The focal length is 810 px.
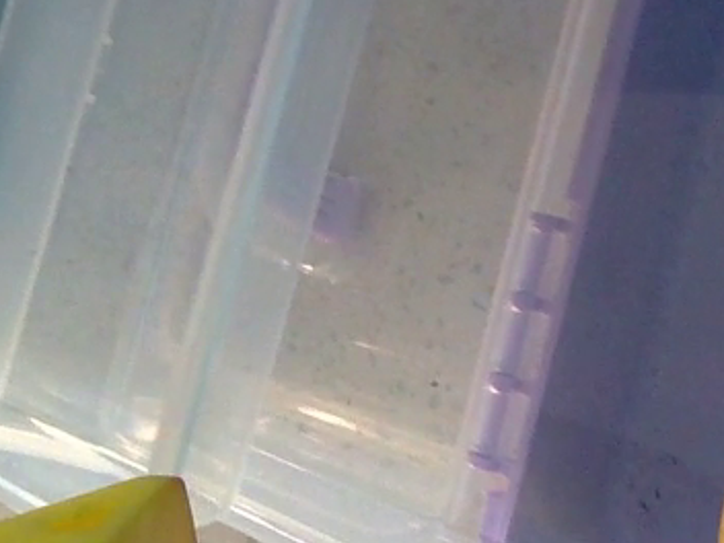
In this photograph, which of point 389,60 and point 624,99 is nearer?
point 624,99

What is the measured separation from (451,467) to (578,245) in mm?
71

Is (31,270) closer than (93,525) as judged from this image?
No

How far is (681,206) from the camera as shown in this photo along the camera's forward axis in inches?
7.94

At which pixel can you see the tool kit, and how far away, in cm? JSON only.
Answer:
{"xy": [400, 128], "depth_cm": 24.5}

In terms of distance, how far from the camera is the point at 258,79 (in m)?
0.274

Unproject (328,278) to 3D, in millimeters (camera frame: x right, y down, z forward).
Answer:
(-10, 2, 252)

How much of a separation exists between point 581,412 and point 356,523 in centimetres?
7.4

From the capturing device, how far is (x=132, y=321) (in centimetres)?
28.9

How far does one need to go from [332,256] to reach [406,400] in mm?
50

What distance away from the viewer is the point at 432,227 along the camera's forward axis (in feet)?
0.776

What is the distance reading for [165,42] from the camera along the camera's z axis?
0.297 m

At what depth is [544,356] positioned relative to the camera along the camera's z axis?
0.709ft

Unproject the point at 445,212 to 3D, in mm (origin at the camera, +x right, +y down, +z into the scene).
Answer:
(25, -17, 235)

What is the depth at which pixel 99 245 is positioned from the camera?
0.988ft

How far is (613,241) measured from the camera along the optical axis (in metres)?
0.210

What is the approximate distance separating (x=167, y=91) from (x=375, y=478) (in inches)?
6.11

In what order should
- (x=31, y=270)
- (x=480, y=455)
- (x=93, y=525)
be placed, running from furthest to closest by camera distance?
(x=31, y=270) → (x=480, y=455) → (x=93, y=525)
